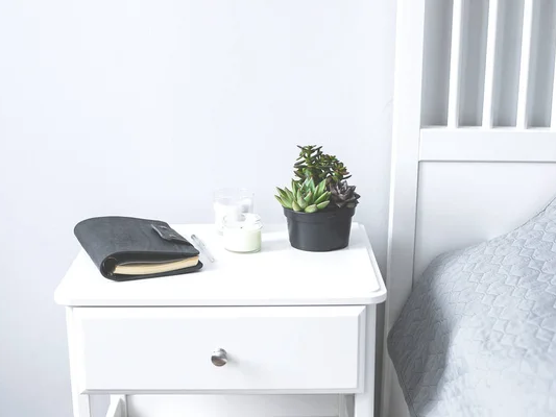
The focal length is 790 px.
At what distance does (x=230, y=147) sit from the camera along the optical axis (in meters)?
1.62

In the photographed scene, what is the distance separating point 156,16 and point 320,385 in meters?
0.79

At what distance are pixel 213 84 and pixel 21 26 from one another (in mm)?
397

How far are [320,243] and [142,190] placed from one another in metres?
0.46

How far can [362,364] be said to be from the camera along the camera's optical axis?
1.23m

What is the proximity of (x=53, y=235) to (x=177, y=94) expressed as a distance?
0.40 meters

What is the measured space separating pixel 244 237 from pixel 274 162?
1.01ft

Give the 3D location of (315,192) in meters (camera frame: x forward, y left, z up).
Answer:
(1.35, -0.06, 0.03)

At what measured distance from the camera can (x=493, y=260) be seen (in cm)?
132

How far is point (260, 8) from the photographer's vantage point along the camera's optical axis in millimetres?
1549

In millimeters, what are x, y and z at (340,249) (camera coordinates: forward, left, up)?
(1394, -110, -73)

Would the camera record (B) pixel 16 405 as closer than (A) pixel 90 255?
No

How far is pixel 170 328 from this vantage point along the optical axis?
120 centimetres

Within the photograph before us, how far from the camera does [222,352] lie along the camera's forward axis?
1199 mm

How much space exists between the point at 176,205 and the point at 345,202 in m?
0.43

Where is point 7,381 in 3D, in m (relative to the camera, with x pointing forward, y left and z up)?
(1.74, 0.60, -0.38)

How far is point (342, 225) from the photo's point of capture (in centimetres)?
137

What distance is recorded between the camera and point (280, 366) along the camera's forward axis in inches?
47.8

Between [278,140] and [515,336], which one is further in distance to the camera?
[278,140]

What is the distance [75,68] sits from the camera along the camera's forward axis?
158 centimetres
